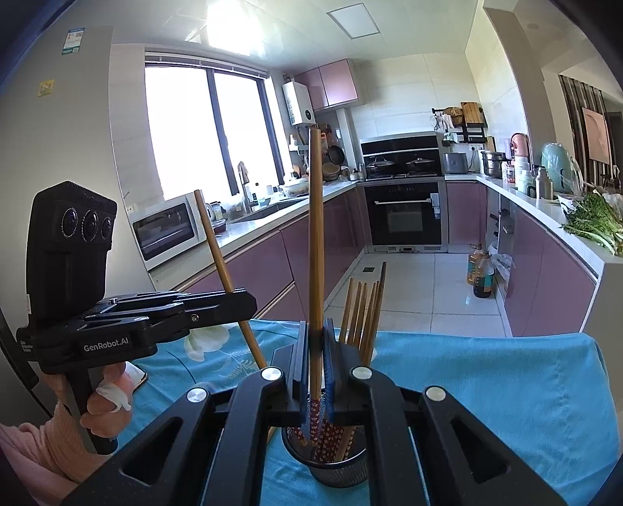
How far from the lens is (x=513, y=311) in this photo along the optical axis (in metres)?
0.977

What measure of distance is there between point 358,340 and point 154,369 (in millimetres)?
460

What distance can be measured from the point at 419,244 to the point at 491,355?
2.218 metres

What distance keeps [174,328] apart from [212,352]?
1.255ft

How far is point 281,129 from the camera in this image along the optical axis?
84.21 inches

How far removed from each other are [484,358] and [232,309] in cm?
34.7

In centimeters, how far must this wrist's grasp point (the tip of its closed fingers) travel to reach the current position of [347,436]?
13.6

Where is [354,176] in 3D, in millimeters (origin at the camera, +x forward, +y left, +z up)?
(2528, -462, 1044)

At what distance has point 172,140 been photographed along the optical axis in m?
1.246

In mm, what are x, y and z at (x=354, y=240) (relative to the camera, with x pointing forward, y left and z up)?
(2396, -420, 294)

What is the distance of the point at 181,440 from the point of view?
0.148 ft

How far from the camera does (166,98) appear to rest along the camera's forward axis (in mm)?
1114

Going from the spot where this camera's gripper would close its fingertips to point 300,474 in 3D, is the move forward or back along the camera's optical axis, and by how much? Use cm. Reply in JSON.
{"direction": "forward", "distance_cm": 7.3}

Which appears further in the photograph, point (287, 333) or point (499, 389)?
point (287, 333)

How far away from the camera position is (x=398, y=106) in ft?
7.026

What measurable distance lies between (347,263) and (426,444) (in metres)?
2.171

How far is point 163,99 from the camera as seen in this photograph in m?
1.091

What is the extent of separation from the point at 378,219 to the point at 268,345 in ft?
7.190

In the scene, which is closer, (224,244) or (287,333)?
(287,333)

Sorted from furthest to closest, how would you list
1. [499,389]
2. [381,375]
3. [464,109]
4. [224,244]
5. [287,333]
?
[464,109]
[224,244]
[287,333]
[499,389]
[381,375]

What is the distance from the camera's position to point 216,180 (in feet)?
5.405

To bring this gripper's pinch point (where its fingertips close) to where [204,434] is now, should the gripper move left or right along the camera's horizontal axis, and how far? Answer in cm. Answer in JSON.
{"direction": "left", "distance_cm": 3.4}

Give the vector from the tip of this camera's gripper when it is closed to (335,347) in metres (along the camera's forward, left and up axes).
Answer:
(-0.033, -0.008, 0.004)

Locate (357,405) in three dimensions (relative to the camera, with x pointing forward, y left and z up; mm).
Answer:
(68, -14, -44)

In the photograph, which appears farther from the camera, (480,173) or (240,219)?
(480,173)

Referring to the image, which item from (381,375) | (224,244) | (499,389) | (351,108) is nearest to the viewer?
(381,375)

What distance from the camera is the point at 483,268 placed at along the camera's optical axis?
1406mm
